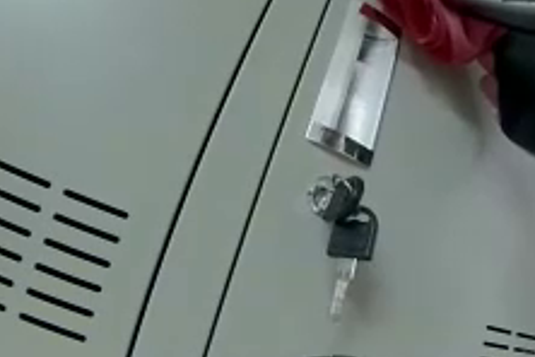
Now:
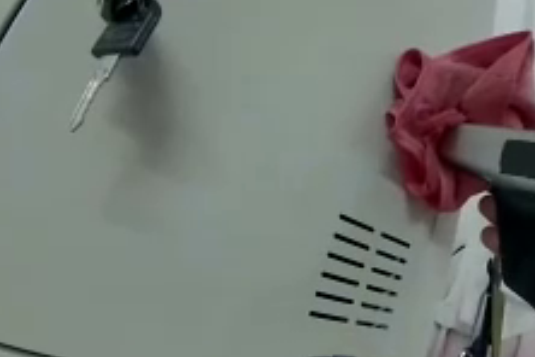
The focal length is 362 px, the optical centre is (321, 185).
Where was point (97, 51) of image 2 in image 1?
[333, 253]
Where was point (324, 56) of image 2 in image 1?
[466, 200]
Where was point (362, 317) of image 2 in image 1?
out of view
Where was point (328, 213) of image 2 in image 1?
[479, 327]
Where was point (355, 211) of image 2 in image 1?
[496, 319]
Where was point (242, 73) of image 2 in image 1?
[413, 232]
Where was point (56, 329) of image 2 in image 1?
out of view
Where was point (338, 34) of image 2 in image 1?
[474, 177]
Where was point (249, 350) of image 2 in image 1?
out of view
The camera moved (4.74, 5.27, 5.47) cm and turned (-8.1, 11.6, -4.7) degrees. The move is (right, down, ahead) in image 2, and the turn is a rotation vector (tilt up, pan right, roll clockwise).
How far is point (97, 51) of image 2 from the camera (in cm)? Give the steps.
Match in image 1: (333, 253)
Lens distortion: too large to triangulate
Depth ~ 11.0 cm
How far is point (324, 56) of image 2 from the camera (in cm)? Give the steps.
Match in image 1: (466, 200)
Lens distortion: too large to triangulate
Depth ~ 19.5 cm
